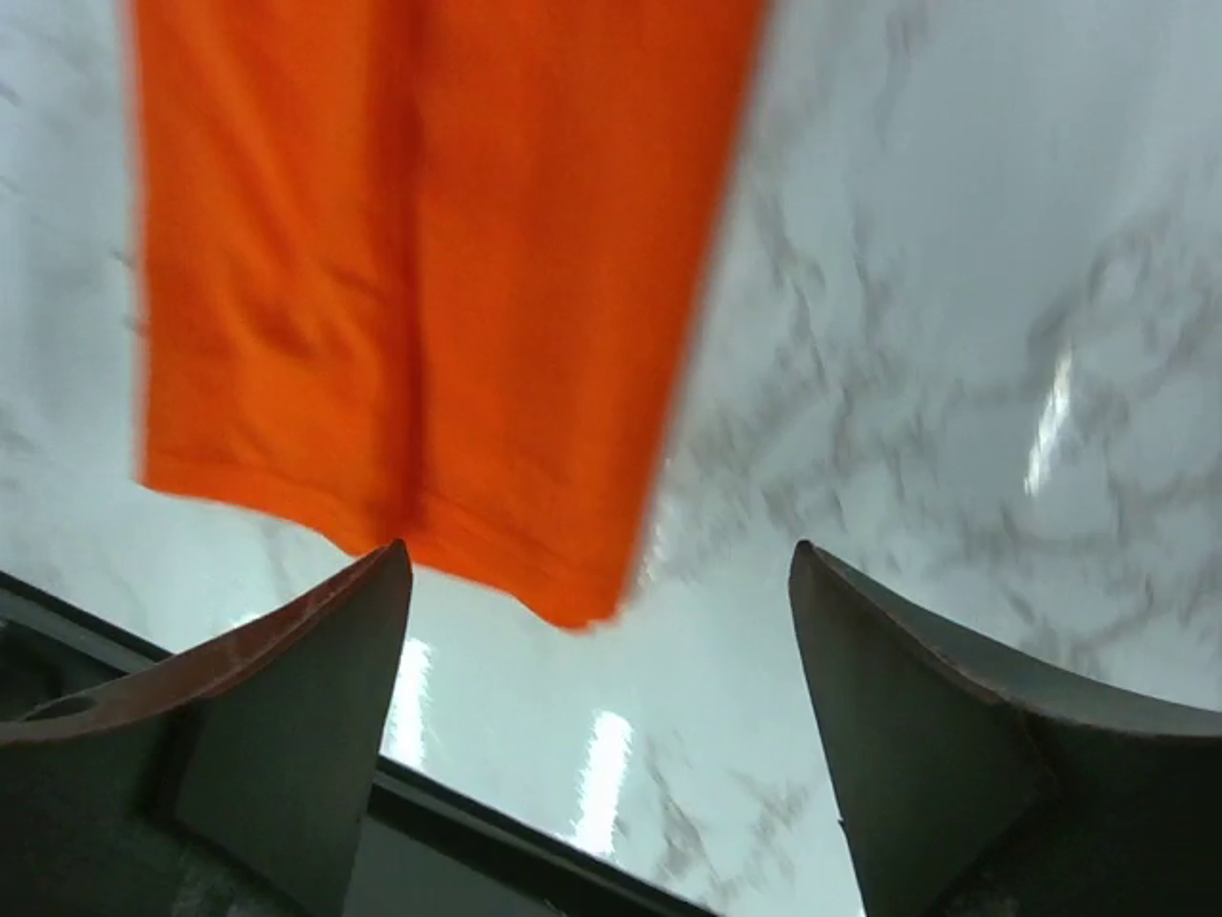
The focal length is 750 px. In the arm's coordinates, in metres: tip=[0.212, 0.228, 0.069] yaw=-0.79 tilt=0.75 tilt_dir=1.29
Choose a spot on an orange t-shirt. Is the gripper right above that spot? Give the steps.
Orange t-shirt: pixel (430, 218)
Where the gripper would land: (694, 489)
Gap right in the image: about -0.079 m
Gap up in the image: about 0.074 m
Image right, in the arm's axes = (cos(yaw), sin(yaw)) = (cos(-0.79), sin(-0.79)) = (0.704, -0.710)
Image up, in the arm's axes = (-sin(yaw), cos(yaw)) = (0.710, 0.704)
Move = gap right * image right + gap up * image up = -0.079 * (0.704, -0.710) + 0.074 * (0.710, 0.704) = (-0.003, 0.108) m
Target = tip + move = (0.212, 0.228) + (-0.003, 0.108) = (0.209, 0.336) m
Distance to move = sqrt((-0.003)^2 + 0.108^2) = 0.108 m
Lined up (within 0.02 m)? 0.108 >= 0.02, so no
